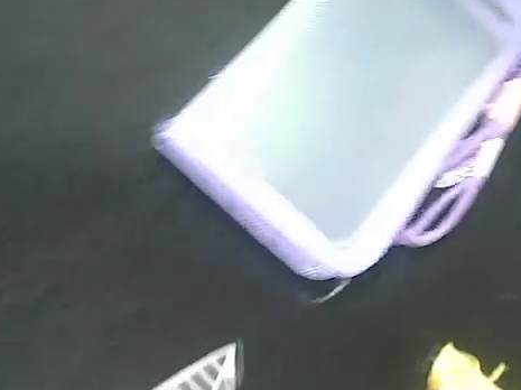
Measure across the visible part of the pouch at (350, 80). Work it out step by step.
Real span ≈ 15.0 cm
Endpoints: (282, 10), (471, 204)
Span in pixels = √((471 - 282)² + (204 - 10)²) = 271 px
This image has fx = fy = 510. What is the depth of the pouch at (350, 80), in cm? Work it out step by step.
Distance = focal length · real span / span in pixels = 510 · 15.0 / 271 = 28.2 cm
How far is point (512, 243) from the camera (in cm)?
29.3
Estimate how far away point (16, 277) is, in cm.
23.5
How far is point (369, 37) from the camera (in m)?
0.28
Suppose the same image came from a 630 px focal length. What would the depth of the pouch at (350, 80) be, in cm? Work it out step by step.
Distance = focal length · real span / span in pixels = 630 · 15.0 / 271 = 34.9 cm
